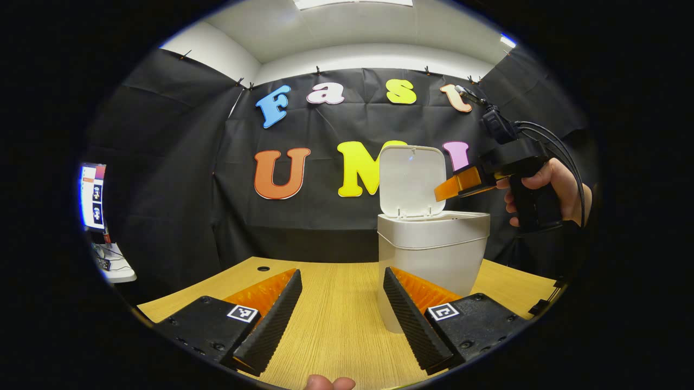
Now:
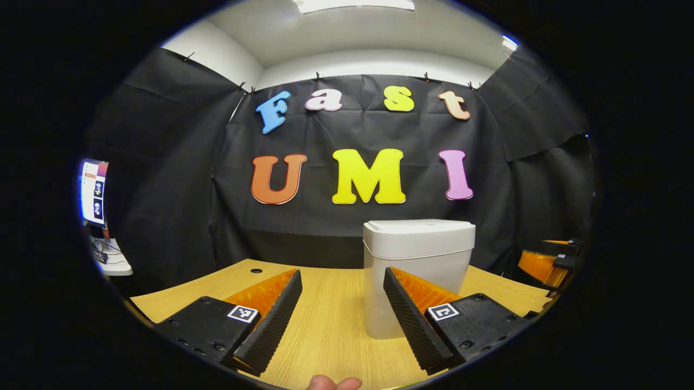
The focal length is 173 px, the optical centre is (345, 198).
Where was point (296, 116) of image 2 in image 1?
[298, 110]
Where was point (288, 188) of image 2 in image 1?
[292, 183]
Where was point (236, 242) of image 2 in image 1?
[240, 240]
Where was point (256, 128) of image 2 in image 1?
[256, 123]
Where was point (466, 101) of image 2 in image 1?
[467, 94]
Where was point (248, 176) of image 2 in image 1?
[250, 172]
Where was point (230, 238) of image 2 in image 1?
[234, 236]
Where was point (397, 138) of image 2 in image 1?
[401, 130]
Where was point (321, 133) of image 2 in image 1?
[324, 126]
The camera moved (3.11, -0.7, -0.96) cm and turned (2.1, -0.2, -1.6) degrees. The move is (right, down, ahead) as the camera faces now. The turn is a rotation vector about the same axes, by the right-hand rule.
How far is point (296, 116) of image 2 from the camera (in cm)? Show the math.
Same point in image 1: (298, 110)
Lens distortion: too large to triangulate
Depth by eye ≈ 85.0 cm
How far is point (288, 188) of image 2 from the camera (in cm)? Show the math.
Same point in image 1: (292, 183)
Lens distortion: small
With the camera's turn undone = (292, 183) rotated by (-2.1, 0.2, 1.6) degrees = (293, 188)
Parallax in x = 293 − 288 = 5 px, too small to triangulate
Depth by eye ≈ 80.0 cm
